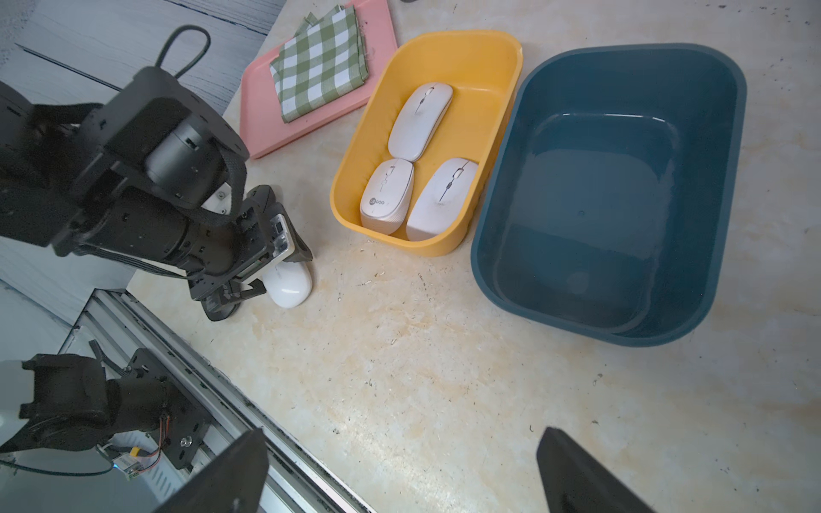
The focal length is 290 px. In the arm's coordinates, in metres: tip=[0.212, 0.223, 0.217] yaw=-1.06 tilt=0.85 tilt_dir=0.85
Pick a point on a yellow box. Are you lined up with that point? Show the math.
Yellow box: at (471, 59)
Going straight down, the gripper lands at: (481, 394)
Gap right in the picture ≈ 0.020 m (measured parallel to the ground, though from here the point appears left of the landing spot)
Gap up in the picture ≈ 0.348 m
Picture right, in the arm's axes = (cos(yaw), sin(yaw)) = (cos(-1.06), sin(-1.06)) = (0.489, -0.872)
Picture up, in the arm's axes = (-sin(yaw), cos(yaw)) = (0.872, 0.489)
Move = gap right · picture right + gap up · picture up = 0.020 · (0.489, -0.872) + 0.348 · (0.872, 0.489) = (0.313, 0.153) m
Target = tip + move = (0.212, 0.223) + (0.313, 0.153) = (0.525, 0.376) m
Length of the move = √(0.313² + 0.153²) = 0.348 m
Lined up (within 0.02 m)? 0.348 ≥ 0.02, so no
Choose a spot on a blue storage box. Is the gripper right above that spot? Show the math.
Blue storage box: at (600, 237)
Going straight down, the gripper lands at: (481, 394)
Gap right in the picture ≈ 0.120 m
Gap up in the picture ≈ 0.132 m
Picture right, in the arm's axes = (cos(yaw), sin(yaw)) = (cos(-1.06), sin(-1.06)) = (0.489, -0.872)
Picture up, in the arm's axes = (-sin(yaw), cos(yaw)) = (0.872, 0.489)
Move = gap right · picture right + gap up · picture up = 0.120 · (0.489, -0.872) + 0.132 · (0.872, 0.489) = (0.174, -0.040) m
Target = tip + move = (0.212, 0.223) + (0.174, -0.040) = (0.386, 0.183) m
Length of the move = √(0.174² + (-0.040)²) = 0.179 m
Lined up (within 0.02 m)? 0.179 ≥ 0.02, so no
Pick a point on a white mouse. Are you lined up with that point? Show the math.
White mouse: at (426, 105)
Going straight down, the gripper lands at: (481, 394)
Gap right in the picture ≈ -0.039 m
Gap up in the picture ≈ 0.304 m
Picture right, in the arm's axes = (cos(yaw), sin(yaw)) = (cos(-1.06), sin(-1.06)) = (0.489, -0.872)
Picture up, in the arm's axes = (-sin(yaw), cos(yaw)) = (0.872, 0.489)
Move = gap right · picture right + gap up · picture up = -0.039 · (0.489, -0.872) + 0.304 · (0.872, 0.489) = (0.246, 0.183) m
Target = tip + move = (0.212, 0.223) + (0.246, 0.183) = (0.458, 0.406) m
Length of the move = √(0.246² + 0.183²) = 0.307 m
Lined up (within 0.02 m)? 0.307 ≥ 0.02, so no
